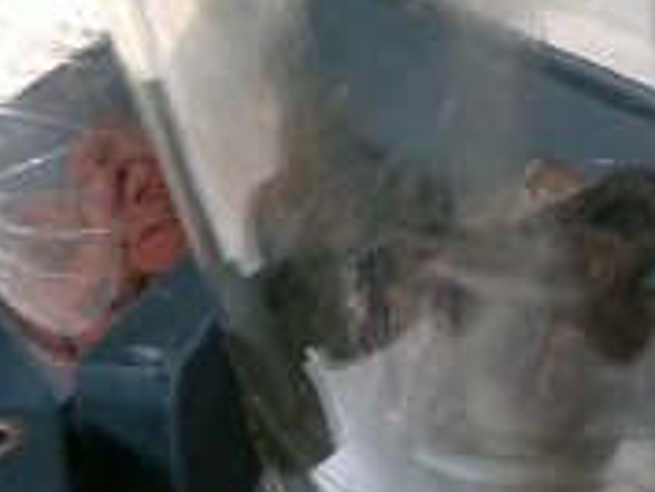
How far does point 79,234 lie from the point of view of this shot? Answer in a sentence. From the viewpoint of this photo, point 79,234 is 14 cm away.
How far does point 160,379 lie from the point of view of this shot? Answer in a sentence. From the viewpoint of this photo, point 160,379 is 7 cm away.
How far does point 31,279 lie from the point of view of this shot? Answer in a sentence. From the viewpoint of this photo, point 31,279 is 15 cm away.
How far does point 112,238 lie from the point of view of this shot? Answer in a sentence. From the viewpoint of this photo, point 112,238 is 14 cm away.
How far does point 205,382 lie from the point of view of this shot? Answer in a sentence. From the viewpoint of this photo, point 205,382 is 8 cm away.
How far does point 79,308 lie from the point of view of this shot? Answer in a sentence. From the viewpoint of this photo, point 79,308 is 15 cm away.
